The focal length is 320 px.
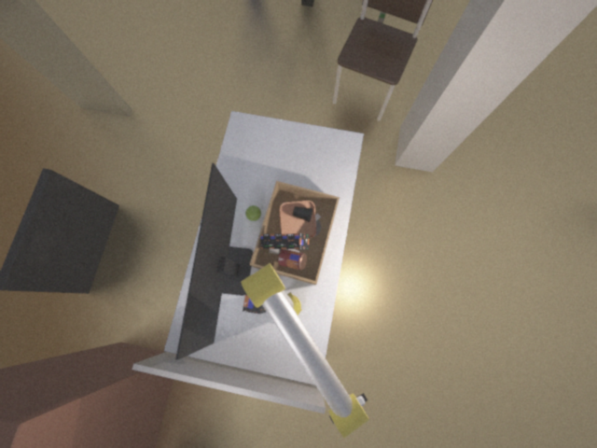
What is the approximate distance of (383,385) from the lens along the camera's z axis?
2090mm

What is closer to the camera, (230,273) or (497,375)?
(230,273)

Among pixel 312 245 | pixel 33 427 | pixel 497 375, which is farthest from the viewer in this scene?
pixel 497 375

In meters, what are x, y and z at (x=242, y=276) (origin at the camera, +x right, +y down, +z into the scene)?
(-0.260, 0.243, 1.481)

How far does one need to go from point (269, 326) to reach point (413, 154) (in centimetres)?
154.3

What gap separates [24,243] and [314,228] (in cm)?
152.5

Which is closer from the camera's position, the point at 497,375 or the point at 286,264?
the point at 286,264

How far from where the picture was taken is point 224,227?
1263mm

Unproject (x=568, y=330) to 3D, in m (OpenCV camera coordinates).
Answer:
(1.808, 0.715, 2.147)

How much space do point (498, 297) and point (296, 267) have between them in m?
1.654

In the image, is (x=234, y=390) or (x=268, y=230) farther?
(x=268, y=230)

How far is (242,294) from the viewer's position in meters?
1.462

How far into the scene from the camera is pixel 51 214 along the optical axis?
1.817m

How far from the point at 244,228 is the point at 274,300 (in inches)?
28.33

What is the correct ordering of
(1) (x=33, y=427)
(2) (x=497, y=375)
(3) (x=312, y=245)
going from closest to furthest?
(1) (x=33, y=427) < (3) (x=312, y=245) < (2) (x=497, y=375)

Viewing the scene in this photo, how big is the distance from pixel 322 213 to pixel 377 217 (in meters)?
0.926

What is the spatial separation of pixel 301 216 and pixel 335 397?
736mm

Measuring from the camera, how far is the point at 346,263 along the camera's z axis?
7.478 ft

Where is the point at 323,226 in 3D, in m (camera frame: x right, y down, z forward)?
(0.118, 0.011, 1.537)

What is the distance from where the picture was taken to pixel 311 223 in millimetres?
1509

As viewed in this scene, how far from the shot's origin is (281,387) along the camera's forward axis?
50.53 inches

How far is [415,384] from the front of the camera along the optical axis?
2088 millimetres

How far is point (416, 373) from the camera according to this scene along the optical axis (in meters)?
2.102
